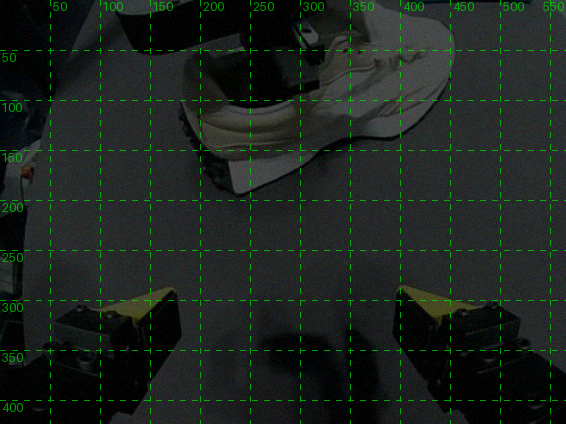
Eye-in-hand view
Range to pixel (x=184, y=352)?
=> The depth is 22.9cm.
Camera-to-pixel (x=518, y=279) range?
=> Somewhere near 21.1cm.
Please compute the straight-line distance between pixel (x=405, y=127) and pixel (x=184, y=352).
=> It comes to 27.6cm.
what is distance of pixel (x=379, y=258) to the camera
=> Roughly 24.0cm.
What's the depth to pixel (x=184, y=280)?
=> It's 25.4cm away.
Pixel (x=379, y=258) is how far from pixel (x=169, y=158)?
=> Roughly 22.6cm.
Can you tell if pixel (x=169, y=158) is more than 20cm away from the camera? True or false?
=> True
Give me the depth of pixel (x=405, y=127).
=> 26.6cm from the camera.
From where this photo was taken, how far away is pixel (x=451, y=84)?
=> Estimated at 29.8cm.
